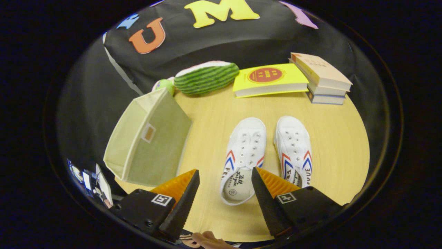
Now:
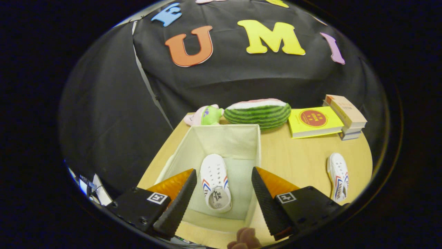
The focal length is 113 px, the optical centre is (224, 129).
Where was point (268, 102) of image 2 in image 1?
[204, 65]
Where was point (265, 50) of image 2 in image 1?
[212, 22]
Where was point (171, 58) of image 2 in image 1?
[135, 49]
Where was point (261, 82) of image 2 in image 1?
[213, 49]
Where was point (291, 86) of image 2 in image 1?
[247, 48]
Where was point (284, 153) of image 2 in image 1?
[221, 114]
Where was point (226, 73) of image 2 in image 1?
[179, 49]
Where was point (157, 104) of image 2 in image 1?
[135, 88]
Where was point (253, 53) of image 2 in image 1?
[200, 26]
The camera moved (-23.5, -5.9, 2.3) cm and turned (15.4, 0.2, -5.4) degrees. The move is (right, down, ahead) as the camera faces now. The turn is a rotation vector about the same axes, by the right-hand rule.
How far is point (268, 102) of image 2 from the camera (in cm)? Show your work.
In image 1: (204, 65)
Lens distortion: too large to triangulate
Estimated depth ≈ 40.9 cm
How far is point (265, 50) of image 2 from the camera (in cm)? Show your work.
In image 1: (212, 22)
Lens distortion: too large to triangulate
Estimated depth ≈ 45.1 cm
